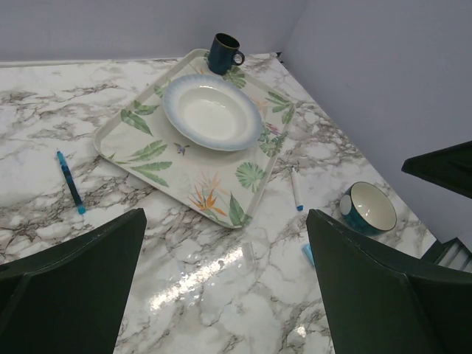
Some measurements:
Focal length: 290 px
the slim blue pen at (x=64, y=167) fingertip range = 39.6 centimetres
